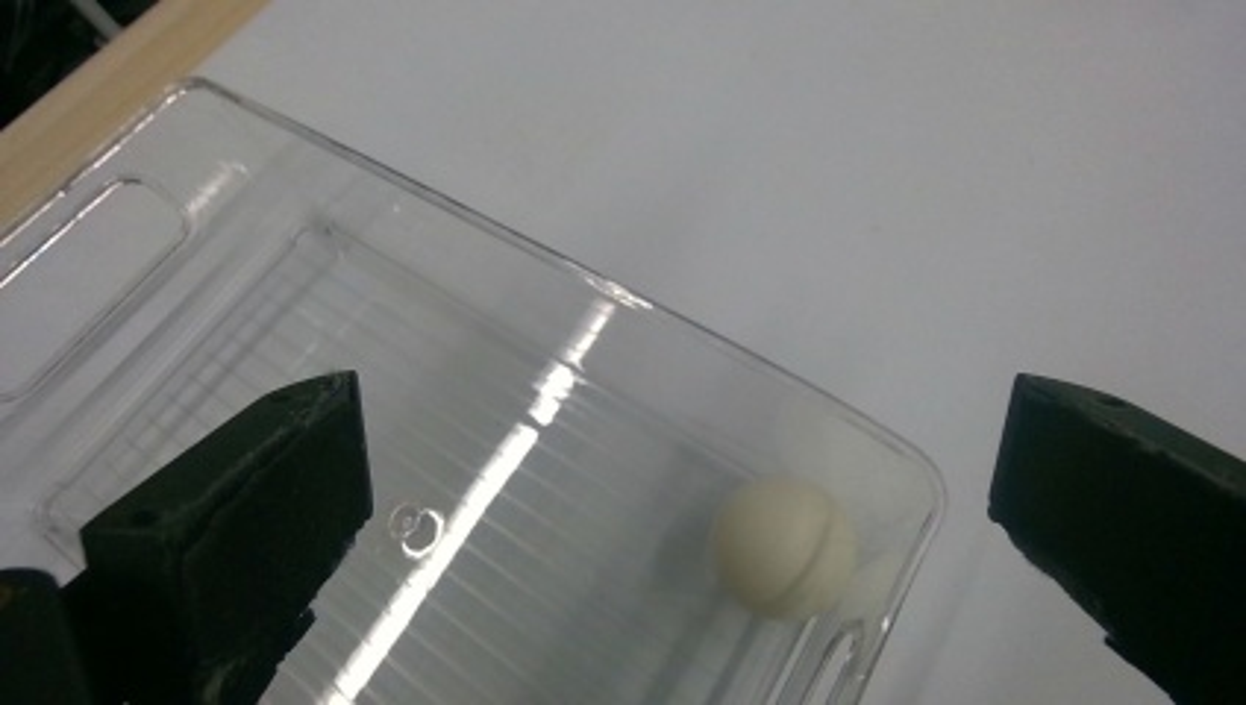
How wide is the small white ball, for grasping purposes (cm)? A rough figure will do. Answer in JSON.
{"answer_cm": 4}
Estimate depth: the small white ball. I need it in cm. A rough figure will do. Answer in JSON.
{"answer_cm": 17}
